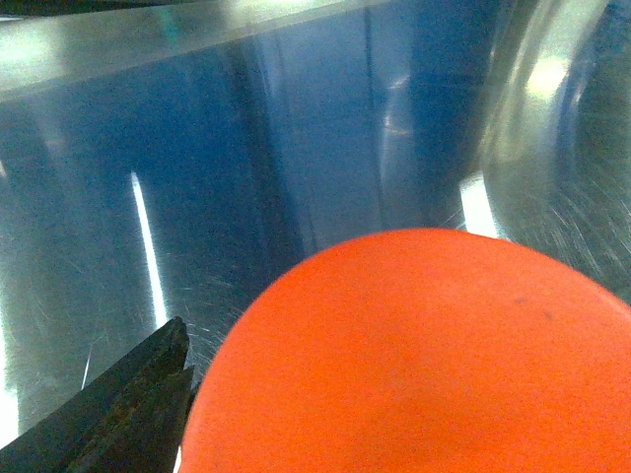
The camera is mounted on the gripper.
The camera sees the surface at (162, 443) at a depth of 7.7 cm.
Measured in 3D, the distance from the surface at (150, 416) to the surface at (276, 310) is 3.3 cm.
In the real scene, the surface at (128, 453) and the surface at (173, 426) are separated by 1.3 cm, point to point.
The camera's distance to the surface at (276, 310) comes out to 6.7 cm.
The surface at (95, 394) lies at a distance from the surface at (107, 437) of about 1.0 cm.
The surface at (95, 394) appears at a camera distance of 7.0 cm.
